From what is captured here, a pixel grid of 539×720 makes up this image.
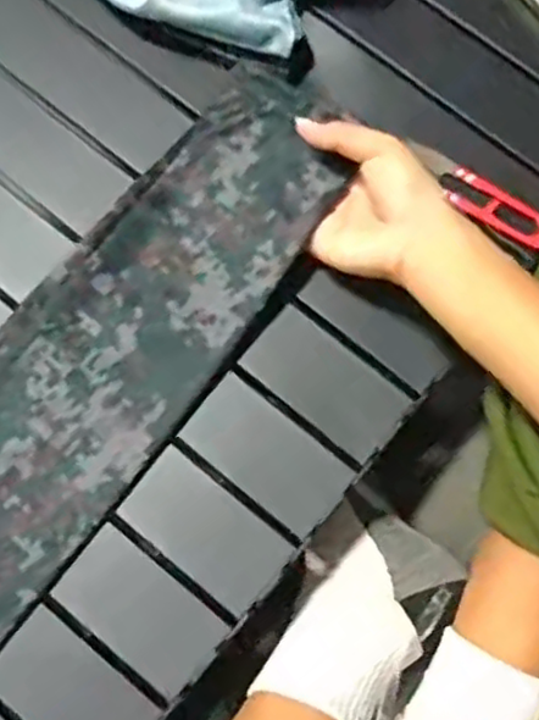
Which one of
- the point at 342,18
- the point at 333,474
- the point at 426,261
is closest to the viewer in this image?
the point at 426,261

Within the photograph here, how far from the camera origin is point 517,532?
1.506 feet

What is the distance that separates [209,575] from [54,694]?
0.351 feet

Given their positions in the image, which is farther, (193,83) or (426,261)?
(193,83)

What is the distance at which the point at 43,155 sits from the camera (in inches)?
21.51

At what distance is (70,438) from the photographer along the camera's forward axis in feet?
1.575

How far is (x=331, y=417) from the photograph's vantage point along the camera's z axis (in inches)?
19.27

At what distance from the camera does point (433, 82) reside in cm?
56.0

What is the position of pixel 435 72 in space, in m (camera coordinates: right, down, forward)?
(0.117, -0.200, 0.562)

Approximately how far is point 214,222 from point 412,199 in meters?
0.134

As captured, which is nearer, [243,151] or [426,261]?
[426,261]

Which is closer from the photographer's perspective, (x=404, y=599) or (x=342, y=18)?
(x=404, y=599)

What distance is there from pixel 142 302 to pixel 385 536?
0.723ft

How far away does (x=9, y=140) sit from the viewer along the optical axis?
0.549 m

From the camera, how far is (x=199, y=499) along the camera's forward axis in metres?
0.474

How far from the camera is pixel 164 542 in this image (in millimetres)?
465

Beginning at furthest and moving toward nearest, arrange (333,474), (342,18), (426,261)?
(342,18)
(333,474)
(426,261)

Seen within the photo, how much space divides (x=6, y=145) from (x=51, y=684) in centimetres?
34.5

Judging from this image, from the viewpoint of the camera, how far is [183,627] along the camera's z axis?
17.82 inches

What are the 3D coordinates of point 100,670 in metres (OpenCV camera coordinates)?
(-0.096, 0.178, 0.451)

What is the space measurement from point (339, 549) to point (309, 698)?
0.311ft

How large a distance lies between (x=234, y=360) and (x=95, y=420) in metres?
0.092

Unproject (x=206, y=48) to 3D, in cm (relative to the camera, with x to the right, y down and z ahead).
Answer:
(-4.2, -21.0, 55.1)
